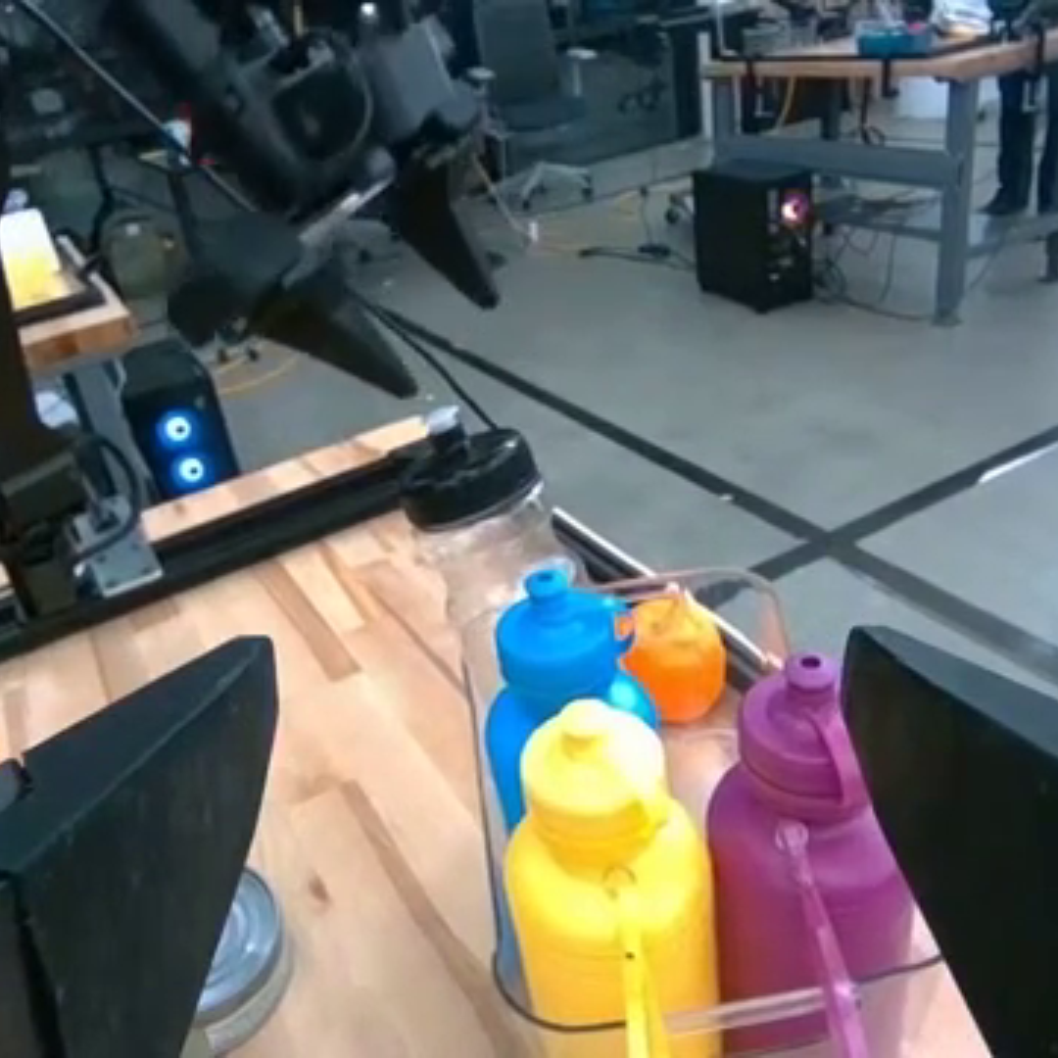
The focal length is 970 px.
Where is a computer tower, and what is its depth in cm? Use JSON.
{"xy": [756, 233], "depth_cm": 343.3}
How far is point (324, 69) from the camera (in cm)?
37.1
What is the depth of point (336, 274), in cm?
39.1
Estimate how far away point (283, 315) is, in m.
0.39
